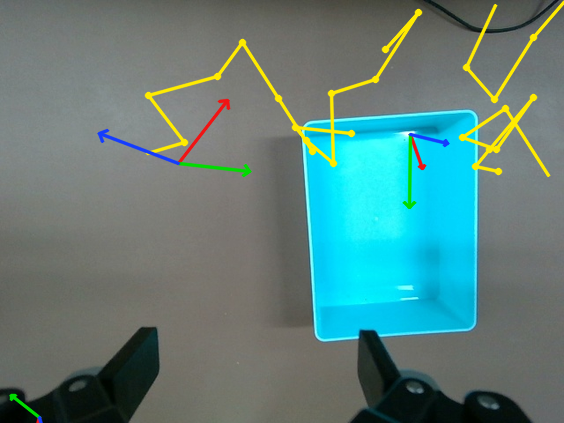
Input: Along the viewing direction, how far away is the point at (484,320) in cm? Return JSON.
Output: {"result_cm": 60.8}
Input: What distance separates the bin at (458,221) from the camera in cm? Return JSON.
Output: {"result_cm": 50.8}
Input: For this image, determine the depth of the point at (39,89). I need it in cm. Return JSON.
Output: {"result_cm": 55.6}
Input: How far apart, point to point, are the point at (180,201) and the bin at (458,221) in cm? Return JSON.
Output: {"result_cm": 44.5}
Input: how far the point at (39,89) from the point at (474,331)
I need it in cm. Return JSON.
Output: {"result_cm": 85.8}
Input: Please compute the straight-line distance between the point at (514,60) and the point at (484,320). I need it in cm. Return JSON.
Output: {"result_cm": 44.4}
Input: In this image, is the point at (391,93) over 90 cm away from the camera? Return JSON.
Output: {"result": false}
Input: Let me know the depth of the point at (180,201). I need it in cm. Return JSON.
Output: {"result_cm": 58.1}
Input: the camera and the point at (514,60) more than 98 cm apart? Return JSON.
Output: {"result": false}
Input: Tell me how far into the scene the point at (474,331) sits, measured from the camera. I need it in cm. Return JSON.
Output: {"result_cm": 61.1}
